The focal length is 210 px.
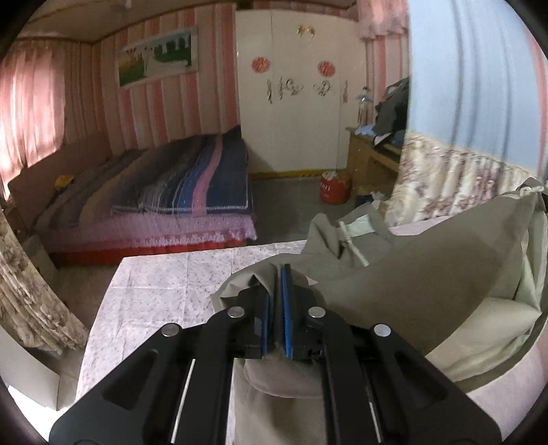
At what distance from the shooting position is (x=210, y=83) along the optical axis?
2377mm

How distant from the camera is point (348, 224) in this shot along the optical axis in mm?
491

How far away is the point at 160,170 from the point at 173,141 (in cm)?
134.6

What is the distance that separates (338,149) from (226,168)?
168.3cm

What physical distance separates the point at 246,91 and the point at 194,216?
1.680 meters

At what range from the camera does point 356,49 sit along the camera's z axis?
1.866 meters

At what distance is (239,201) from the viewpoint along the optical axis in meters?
1.184

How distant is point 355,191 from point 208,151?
152.0 centimetres

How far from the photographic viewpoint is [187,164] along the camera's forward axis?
5.297ft

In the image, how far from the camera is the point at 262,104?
2.157 metres

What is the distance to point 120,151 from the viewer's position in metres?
2.601

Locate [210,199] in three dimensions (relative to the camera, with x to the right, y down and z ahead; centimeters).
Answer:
(-36.3, -11.8, 117.0)

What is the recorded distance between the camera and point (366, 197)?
158.5 cm

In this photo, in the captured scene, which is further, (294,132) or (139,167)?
(294,132)

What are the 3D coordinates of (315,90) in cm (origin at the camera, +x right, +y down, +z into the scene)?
(49.0, -152.5, 212.6)

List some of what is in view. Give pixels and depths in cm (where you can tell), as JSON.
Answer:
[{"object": "big grey-green zip-up hoodie", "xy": [411, 274]}, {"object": "white hood cord", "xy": [353, 246]}, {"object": "striped blanket", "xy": [192, 181], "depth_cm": 130.0}, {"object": "pink flowered cloth", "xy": [164, 281], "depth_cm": 37.9}]

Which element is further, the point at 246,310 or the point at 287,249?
the point at 287,249

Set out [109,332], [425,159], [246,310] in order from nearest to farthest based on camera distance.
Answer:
[246,310] < [109,332] < [425,159]
